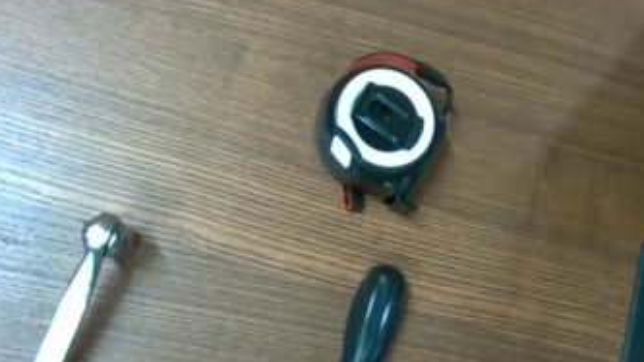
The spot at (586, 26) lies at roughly 34.1 centimetres from the camera.
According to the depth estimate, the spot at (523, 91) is 32.8 centimetres from the camera.
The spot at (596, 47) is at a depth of 34.0 centimetres.
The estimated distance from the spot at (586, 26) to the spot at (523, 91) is 5.9 centimetres.
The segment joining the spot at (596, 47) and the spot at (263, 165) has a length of 19.7 centimetres.
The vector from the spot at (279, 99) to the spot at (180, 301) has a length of 10.5 centimetres.
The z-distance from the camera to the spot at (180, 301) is 28.5 centimetres.
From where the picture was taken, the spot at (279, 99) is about 31.0 centimetres away.
